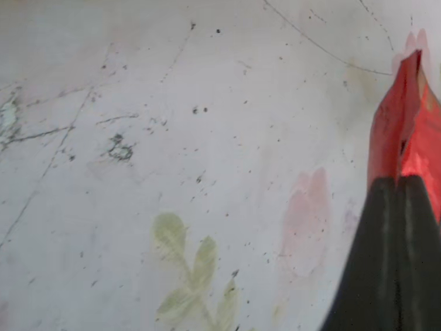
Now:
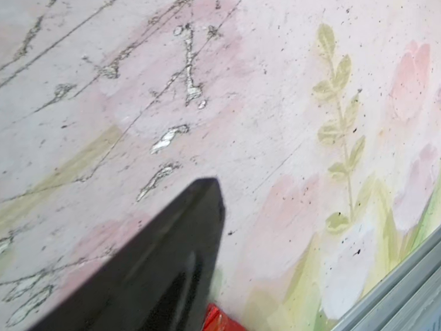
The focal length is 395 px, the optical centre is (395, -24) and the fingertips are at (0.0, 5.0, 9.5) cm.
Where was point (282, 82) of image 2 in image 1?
[100, 330]
